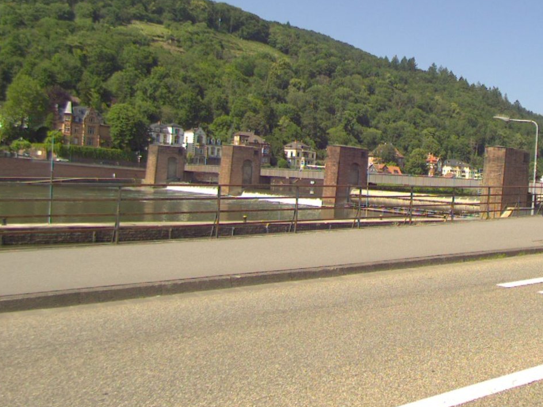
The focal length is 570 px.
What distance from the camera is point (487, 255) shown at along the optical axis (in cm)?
1098

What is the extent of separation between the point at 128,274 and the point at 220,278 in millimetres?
1213

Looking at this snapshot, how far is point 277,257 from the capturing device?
9.47 metres

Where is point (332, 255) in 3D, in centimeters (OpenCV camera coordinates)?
(106, 86, 973)

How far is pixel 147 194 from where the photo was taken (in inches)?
433

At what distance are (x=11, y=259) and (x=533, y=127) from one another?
62.6 feet

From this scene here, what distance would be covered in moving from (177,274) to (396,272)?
347 centimetres

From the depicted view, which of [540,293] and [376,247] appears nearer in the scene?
[540,293]

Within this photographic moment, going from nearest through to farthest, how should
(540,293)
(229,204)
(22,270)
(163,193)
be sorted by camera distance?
(540,293)
(22,270)
(163,193)
(229,204)

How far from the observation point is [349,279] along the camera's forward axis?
843 centimetres

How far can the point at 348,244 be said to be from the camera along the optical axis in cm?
1087

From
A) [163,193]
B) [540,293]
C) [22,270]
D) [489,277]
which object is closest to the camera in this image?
[540,293]

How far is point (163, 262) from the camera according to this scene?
28.5 ft

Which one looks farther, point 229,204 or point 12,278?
point 229,204

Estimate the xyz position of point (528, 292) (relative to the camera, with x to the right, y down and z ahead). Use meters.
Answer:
(3.52, 1.18, 7.40)

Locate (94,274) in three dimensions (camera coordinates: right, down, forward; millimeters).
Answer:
(-2284, 884, 7885)

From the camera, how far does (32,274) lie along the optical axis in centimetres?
775

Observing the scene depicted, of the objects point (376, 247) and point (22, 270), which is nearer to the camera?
point (22, 270)

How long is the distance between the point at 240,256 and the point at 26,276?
3.13 meters

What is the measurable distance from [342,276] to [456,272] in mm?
1948

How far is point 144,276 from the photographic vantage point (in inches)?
307

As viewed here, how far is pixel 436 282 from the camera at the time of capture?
8120 millimetres

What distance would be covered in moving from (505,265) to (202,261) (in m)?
5.24
